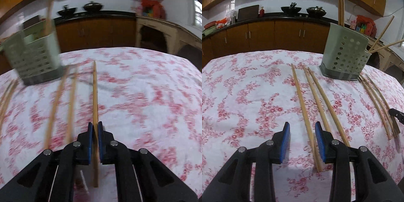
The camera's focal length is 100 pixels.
Operator: Give me the depth of the perforated grey-green plastic utensil holder at column 33, row 60. Use millimetres. Format: JSON
Robot: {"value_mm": 158}
Operator: What's the distance from my viewpoint to the slender round bamboo chopstick at column 95, row 99? Use millimetres. Format: JSON
Robot: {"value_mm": 164}
Operator: Quick one: depth of the surface at column 102, row 156? Use millimetres. Format: JSON
Robot: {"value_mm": 69}
Operator: Give me the difference in range between the surface at column 139, row 95 and the surface at column 159, row 113, the first being farther. Use millimetres. Format: JSON
Robot: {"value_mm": 26}
